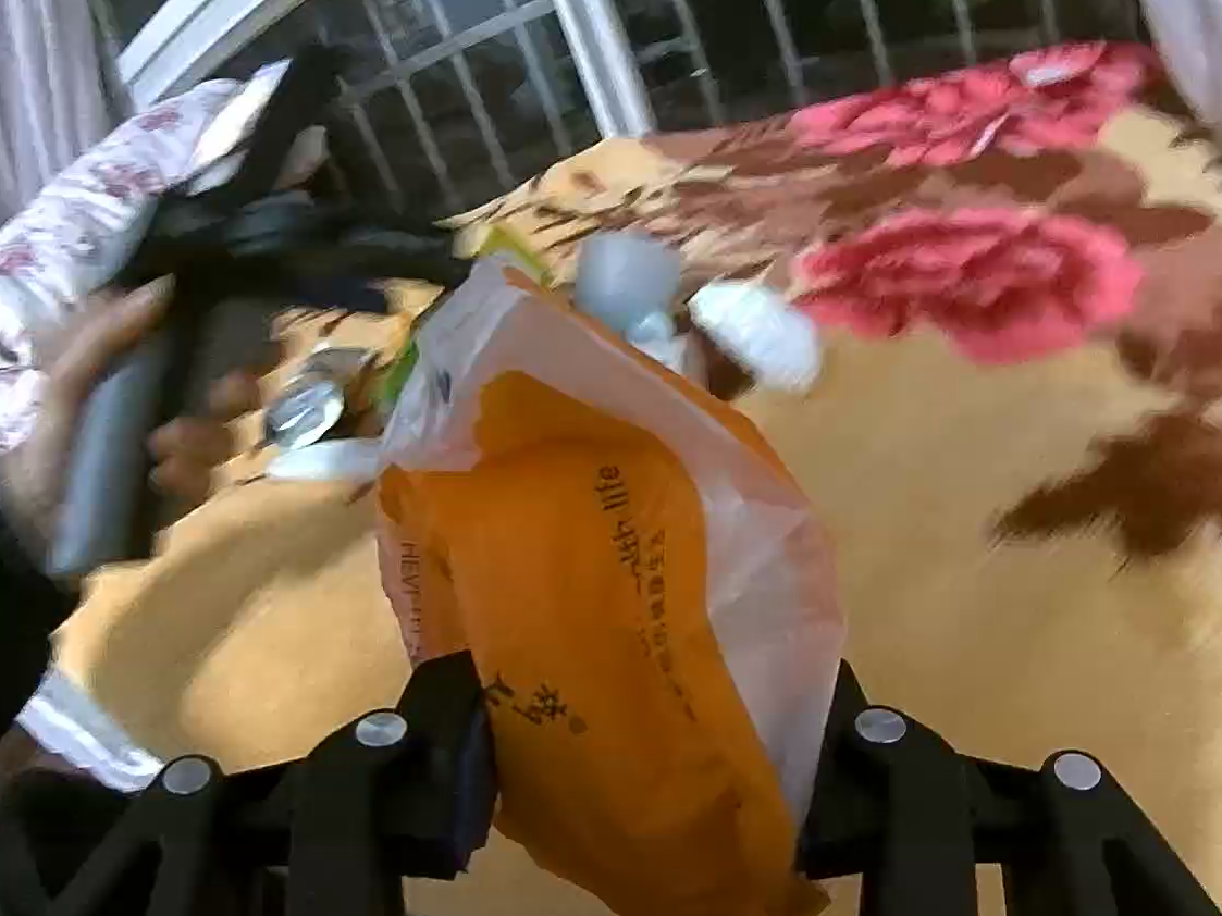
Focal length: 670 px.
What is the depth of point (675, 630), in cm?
7.8
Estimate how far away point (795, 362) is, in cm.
28.8
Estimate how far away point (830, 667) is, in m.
0.080
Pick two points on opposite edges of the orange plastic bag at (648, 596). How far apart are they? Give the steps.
True size: about 5.0 cm
Opposite edges: (481, 682), (813, 513)
Size in pixels = sqrt((813 - 481)^2 + (682 - 513)^2) = 373 px
